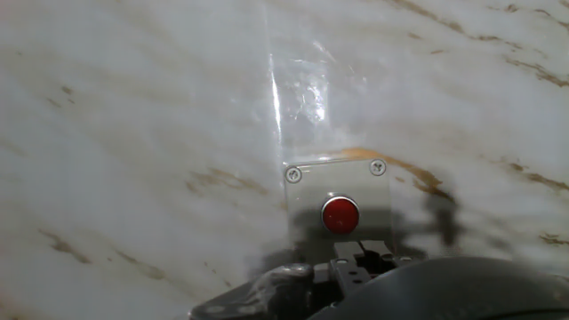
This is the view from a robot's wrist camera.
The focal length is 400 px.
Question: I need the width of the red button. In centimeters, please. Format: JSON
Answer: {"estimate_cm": 2.5}

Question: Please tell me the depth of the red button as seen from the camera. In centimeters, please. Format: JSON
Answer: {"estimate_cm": 27.5}

